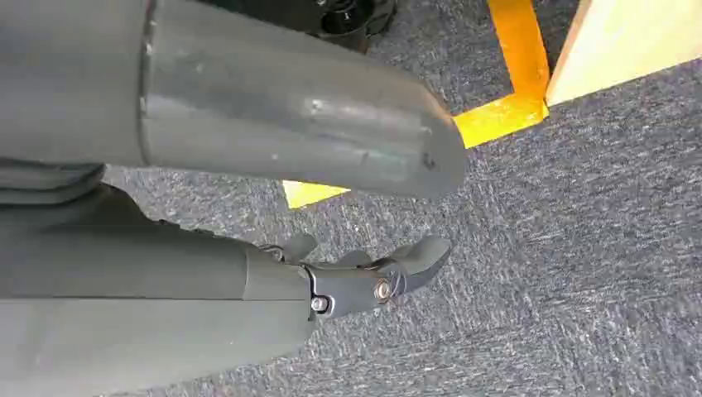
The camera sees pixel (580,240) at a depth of 22.8 in.
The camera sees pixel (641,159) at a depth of 21.5 in.
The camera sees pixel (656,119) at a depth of 21.2 in.
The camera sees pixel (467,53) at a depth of 25.3 in.
